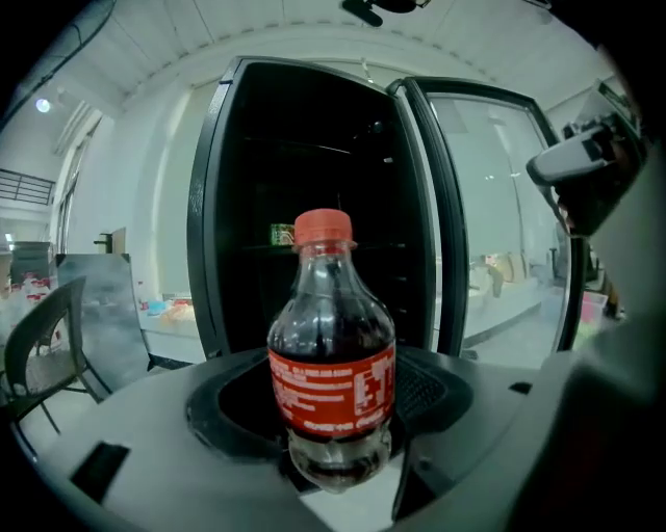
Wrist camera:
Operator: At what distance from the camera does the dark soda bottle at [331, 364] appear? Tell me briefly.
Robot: 2.2 inches.
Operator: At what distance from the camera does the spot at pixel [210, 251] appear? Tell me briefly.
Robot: 5.6 inches.
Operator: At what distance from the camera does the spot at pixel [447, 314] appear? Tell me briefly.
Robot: 9.7 inches.
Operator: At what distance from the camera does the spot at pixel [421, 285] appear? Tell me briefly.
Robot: 11.1 inches.
